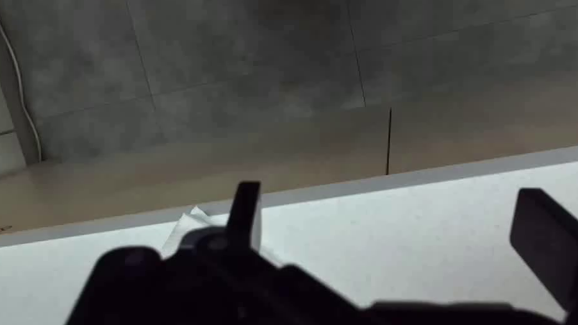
less depth (the surface at (146, 200) vs the surface at (481, 108)): The surface at (146, 200)
less depth (the surface at (417, 89) vs the surface at (92, 127)): The surface at (417, 89)
the surface at (109, 32) ↔ the surface at (175, 7) distance: 0.2 metres
distance the surface at (417, 89) to the surface at (159, 90): 0.7 metres
